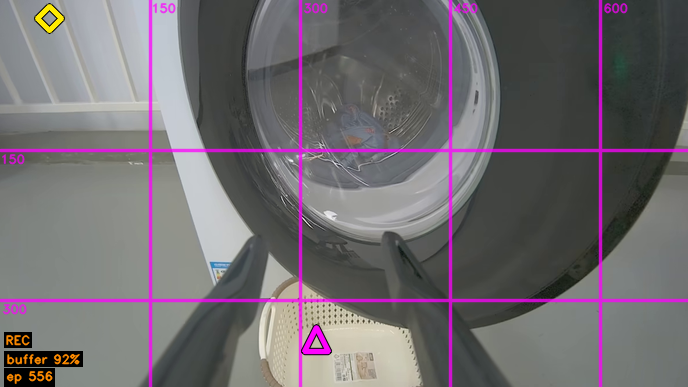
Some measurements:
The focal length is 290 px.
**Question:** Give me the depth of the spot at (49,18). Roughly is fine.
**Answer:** 86 cm

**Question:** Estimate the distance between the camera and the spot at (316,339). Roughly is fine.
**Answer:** 55 cm

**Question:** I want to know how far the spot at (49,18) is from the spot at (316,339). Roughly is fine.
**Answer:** 132 cm

